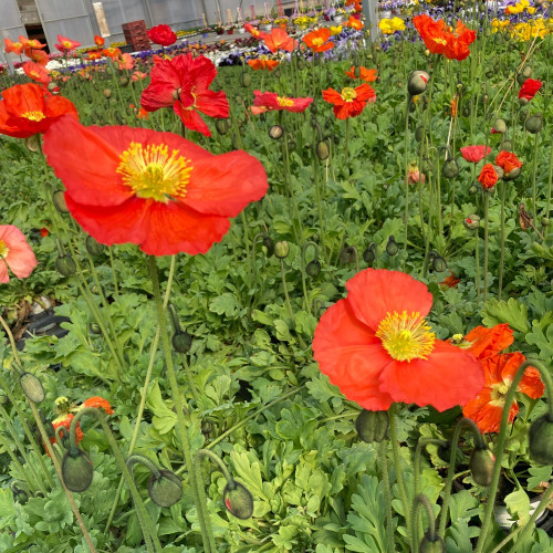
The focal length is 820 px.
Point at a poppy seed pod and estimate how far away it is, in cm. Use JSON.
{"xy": [76, 470], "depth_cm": 35.8}
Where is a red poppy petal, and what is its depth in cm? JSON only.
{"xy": [435, 378], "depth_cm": 33.4}
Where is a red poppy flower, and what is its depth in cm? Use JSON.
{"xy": [150, 186], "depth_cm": 34.1}
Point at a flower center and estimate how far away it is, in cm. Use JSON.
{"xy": [155, 171], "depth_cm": 34.2}
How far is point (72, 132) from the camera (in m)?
0.330
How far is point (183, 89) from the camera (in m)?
0.522
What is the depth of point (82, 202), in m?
0.313
